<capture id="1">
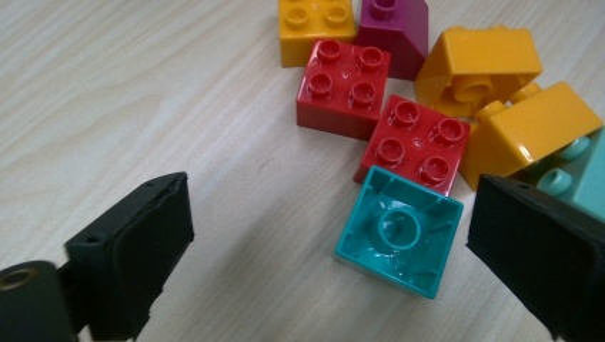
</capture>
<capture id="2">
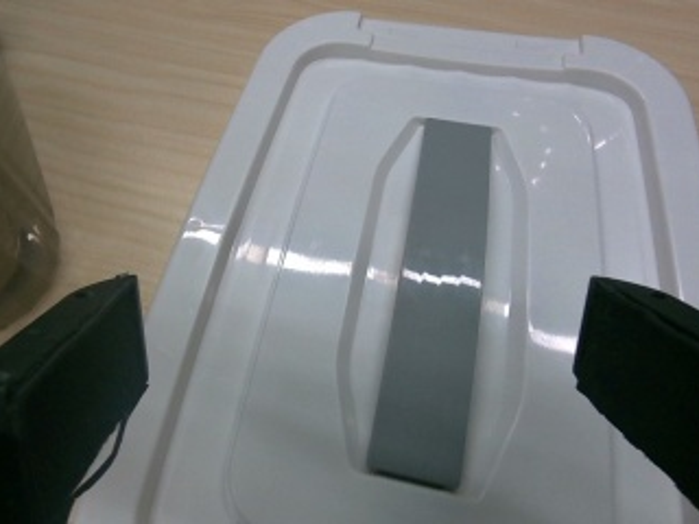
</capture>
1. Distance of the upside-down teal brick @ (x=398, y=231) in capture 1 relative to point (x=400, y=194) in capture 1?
1.3 cm
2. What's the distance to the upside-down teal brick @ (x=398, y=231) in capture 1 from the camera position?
I'd estimate 10.5 cm.
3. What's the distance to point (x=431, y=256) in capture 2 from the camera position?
The camera is 15.4 cm from point (x=431, y=256) in capture 2.
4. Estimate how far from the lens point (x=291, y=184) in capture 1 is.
Somewhere near 12.6 cm.
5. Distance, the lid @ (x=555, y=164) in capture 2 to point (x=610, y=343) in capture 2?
11.1 cm or so.
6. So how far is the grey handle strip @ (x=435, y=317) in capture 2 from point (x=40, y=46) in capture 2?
roughly 22.6 cm
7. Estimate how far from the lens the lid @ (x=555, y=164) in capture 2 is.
Depth: 17.9 cm.
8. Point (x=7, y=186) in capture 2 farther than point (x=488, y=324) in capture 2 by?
About 3.0 cm further away.
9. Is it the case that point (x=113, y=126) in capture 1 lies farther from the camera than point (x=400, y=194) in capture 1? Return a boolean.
True
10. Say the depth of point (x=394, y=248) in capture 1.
It's 10.0 cm away.
